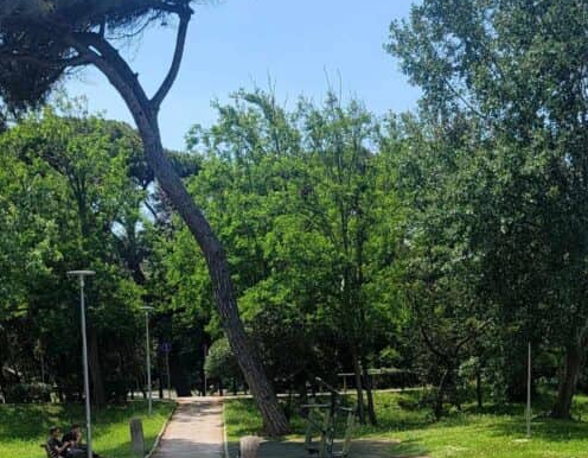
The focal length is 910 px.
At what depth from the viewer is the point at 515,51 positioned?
23150mm

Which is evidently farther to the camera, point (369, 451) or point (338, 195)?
point (338, 195)

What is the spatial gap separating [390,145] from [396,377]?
18057 mm

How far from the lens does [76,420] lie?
1367 inches

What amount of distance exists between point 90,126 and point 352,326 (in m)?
18.4

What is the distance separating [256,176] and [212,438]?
8.86 meters

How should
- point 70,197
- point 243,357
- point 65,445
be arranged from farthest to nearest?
1. point 70,197
2. point 243,357
3. point 65,445

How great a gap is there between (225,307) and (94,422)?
12.1 meters

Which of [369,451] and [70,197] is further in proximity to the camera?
[70,197]

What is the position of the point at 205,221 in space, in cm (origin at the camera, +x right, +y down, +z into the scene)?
(-252, -22, 2576)

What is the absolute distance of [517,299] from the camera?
23378 mm

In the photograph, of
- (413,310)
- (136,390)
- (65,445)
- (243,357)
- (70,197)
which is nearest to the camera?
(65,445)

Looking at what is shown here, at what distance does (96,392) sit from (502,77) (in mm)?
22648

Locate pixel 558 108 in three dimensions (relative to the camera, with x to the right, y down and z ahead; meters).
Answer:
(6.41, -2.92, 22.47)

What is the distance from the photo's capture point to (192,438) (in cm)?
2796

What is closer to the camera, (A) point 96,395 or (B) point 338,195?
(B) point 338,195

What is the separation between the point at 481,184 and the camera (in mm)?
21946

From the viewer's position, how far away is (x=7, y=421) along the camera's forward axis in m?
32.6

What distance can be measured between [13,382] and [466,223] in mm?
29455

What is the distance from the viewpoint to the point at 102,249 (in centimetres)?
3724

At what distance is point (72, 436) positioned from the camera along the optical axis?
68.2ft

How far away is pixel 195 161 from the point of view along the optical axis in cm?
5073

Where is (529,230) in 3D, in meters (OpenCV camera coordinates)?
(5.64, 0.04, 22.26)
